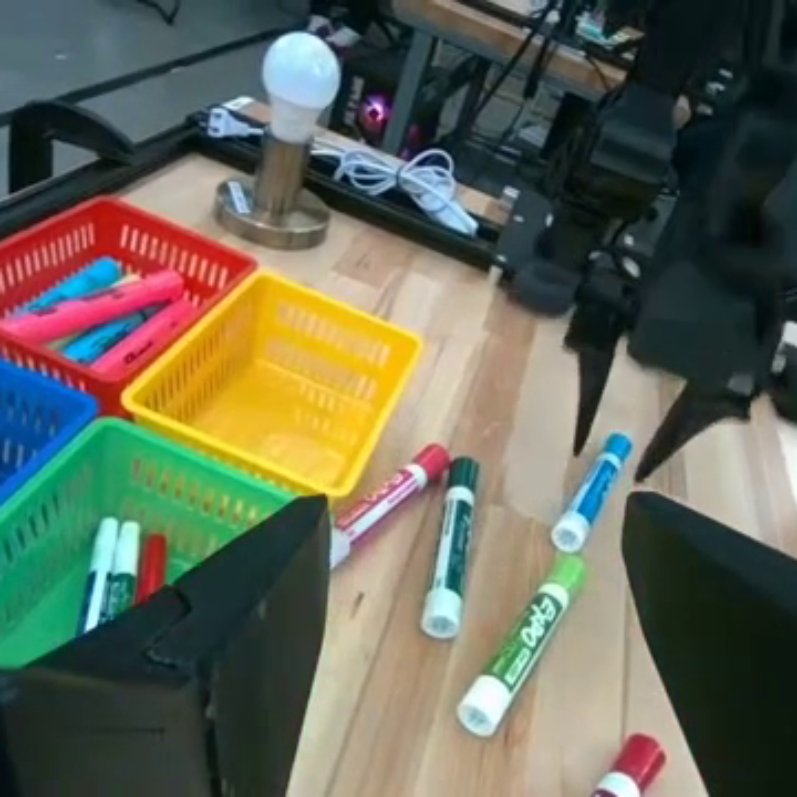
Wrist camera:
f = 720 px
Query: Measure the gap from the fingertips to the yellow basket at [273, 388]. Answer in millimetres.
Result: Close to 362 mm.
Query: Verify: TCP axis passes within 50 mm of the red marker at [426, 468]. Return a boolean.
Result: false
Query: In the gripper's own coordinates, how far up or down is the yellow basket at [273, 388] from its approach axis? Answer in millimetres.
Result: Go 90 mm down.
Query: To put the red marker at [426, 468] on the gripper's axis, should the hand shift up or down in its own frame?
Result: In the gripper's frame, pointing straight at the red marker at [426, 468] requires the gripper to move down.
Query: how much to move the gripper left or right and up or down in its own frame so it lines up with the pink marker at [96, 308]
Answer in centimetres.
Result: The gripper should go 19.6 cm left and 3.2 cm down.
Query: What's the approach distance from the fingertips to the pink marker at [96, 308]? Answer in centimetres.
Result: Approx. 30.7 cm.
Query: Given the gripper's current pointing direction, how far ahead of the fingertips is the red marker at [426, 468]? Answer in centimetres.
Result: Close to 28.2 cm.
